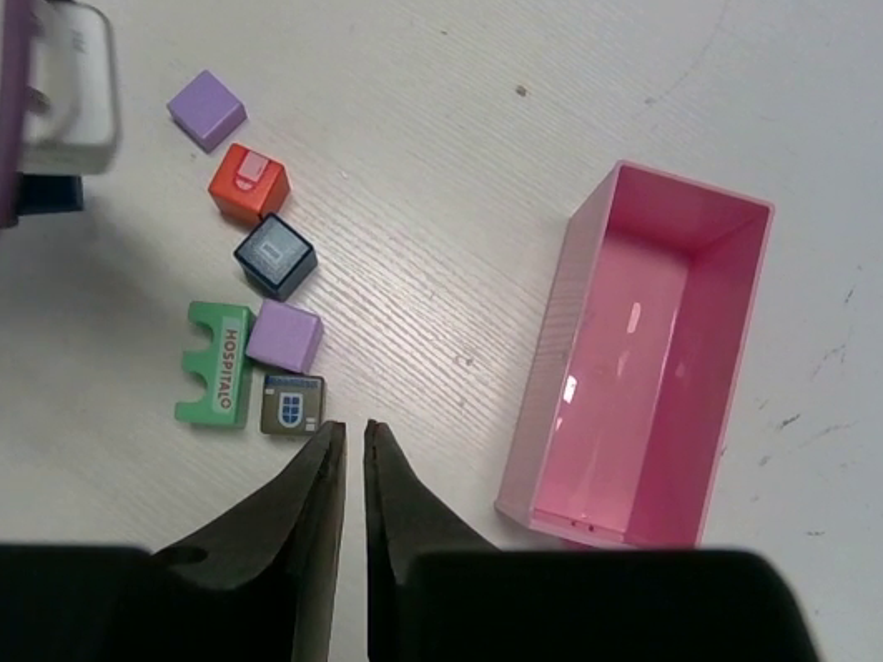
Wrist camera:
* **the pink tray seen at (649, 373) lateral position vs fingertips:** right: 14.9 centimetres
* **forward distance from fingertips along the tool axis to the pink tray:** 13.7 centimetres
